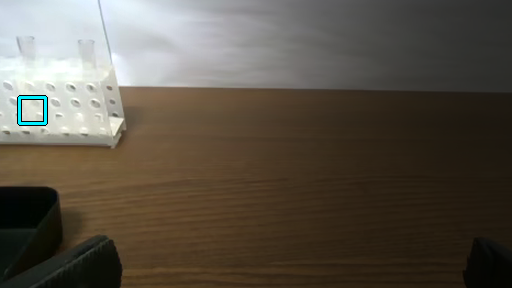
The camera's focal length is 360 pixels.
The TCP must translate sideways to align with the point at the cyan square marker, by 31.0 centimeters to the left.
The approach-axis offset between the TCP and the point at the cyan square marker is 31.0 centimeters.
